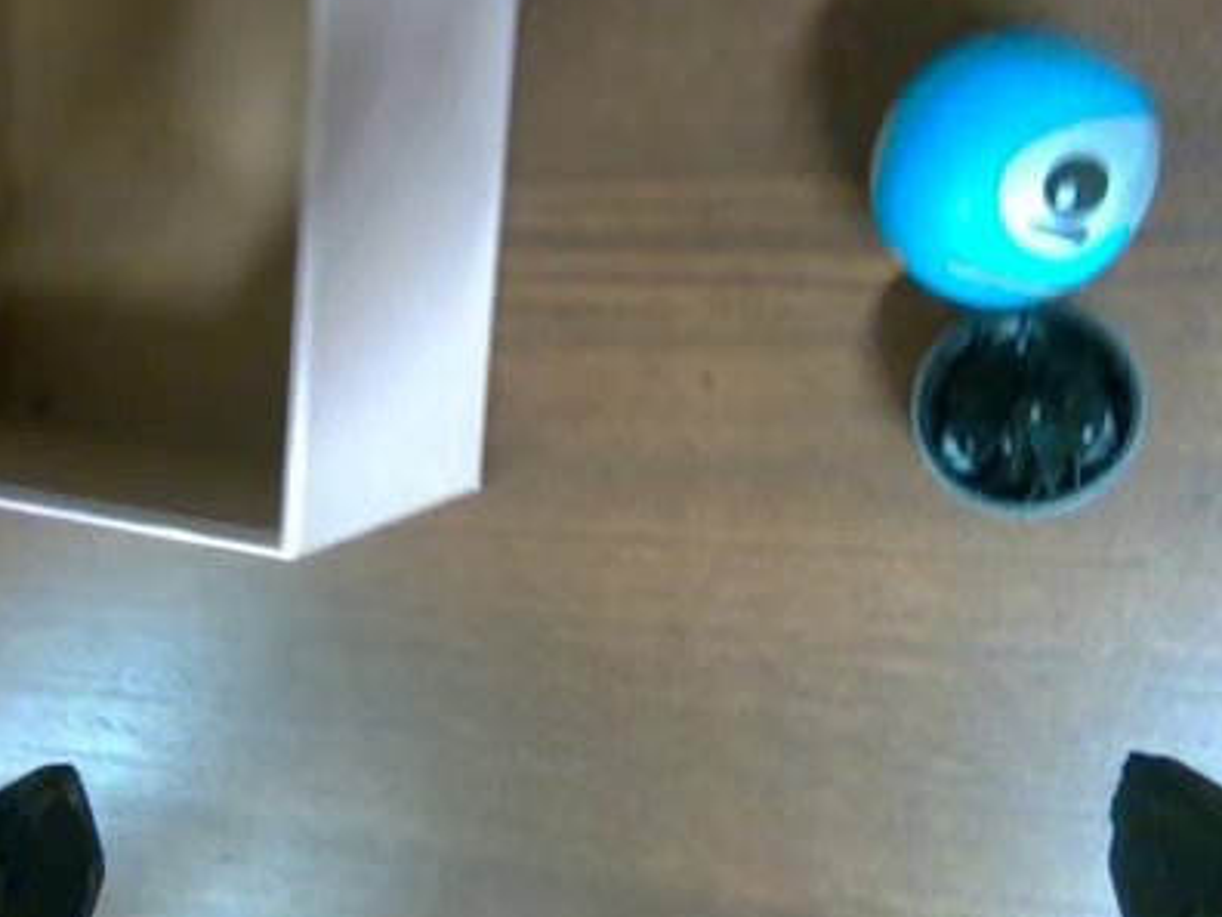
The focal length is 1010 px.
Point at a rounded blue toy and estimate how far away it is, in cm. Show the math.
Position in the image: (1022, 134)
Endpoints: (893, 112), (1134, 232)
Size in the image = sqrt((1134 - 893)**2 + (232 - 112)**2) = 269 px
True size ~ 5.7 cm
Depth = focal length * true size / size in the image = 1010 * 5.7 / 269 = 21.4 cm
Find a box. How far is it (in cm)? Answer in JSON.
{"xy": [97, 131], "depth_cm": 33.8}
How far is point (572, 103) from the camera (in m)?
0.289
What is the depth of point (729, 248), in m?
0.281
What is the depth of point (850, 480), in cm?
27.9
